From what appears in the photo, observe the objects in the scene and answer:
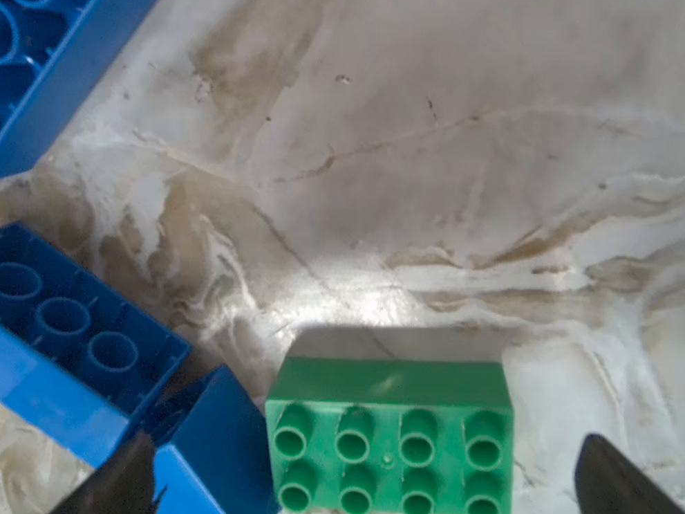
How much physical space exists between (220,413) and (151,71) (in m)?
0.089

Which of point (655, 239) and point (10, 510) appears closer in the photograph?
point (655, 239)

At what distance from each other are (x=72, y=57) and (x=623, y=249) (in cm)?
14.1

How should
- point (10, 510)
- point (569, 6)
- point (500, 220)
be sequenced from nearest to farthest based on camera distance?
point (569, 6), point (500, 220), point (10, 510)

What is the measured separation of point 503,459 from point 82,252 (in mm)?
129

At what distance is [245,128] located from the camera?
4.82 inches

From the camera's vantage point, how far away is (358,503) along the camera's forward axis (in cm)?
13.0

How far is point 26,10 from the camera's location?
0.106 meters

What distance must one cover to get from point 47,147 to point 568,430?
6.45 inches

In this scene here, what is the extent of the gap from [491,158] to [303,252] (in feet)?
0.184

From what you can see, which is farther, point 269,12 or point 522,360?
point 522,360

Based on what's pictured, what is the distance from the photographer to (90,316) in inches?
5.57

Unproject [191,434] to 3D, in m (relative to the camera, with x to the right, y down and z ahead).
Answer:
(-0.038, 0.041, 0.126)

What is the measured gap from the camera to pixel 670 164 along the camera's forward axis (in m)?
0.107

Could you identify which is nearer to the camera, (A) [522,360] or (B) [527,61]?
(B) [527,61]

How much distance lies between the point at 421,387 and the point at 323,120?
71mm

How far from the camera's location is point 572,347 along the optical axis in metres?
0.128

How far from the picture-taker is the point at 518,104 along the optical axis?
10.8 centimetres

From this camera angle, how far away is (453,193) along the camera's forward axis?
119 millimetres

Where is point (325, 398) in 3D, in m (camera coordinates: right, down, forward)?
(-0.004, 0.033, 0.126)

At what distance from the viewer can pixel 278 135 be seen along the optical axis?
12.1cm

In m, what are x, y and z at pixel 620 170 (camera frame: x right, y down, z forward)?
(0.069, -0.020, 0.110)

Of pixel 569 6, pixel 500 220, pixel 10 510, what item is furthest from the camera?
pixel 10 510
